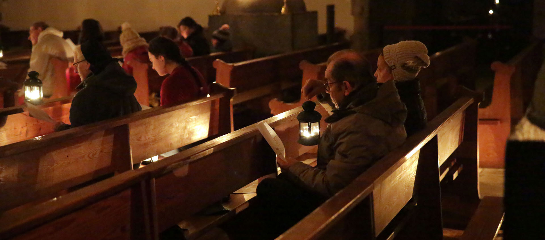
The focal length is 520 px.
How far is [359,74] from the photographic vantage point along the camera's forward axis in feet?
7.88

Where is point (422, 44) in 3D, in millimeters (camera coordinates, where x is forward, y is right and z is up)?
(3008, 870, 438)

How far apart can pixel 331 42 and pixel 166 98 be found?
701cm

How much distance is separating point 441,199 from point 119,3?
1021cm

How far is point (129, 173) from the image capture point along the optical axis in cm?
209

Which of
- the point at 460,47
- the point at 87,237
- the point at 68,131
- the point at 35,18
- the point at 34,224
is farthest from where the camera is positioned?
the point at 35,18

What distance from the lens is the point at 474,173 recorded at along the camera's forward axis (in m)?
4.08

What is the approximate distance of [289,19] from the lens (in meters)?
8.11

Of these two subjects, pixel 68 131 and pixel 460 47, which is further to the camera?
pixel 460 47

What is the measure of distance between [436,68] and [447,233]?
9.48ft

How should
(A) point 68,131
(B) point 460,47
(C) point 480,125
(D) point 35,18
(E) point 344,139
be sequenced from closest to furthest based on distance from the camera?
(E) point 344,139, (A) point 68,131, (C) point 480,125, (B) point 460,47, (D) point 35,18

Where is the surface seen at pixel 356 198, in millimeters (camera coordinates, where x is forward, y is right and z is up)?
(1929, 314, -290)

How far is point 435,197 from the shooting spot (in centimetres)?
297

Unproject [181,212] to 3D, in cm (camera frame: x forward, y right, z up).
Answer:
(245, -43, -44)

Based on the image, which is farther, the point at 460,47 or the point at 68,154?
the point at 460,47

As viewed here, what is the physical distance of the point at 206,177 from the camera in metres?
2.59

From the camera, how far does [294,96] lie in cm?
679

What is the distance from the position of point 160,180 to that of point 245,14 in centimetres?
636

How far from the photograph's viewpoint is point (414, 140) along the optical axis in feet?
8.71

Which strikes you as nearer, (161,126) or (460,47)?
(161,126)

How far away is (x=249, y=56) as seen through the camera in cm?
805

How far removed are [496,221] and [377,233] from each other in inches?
34.6

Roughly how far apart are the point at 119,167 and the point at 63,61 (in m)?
3.21
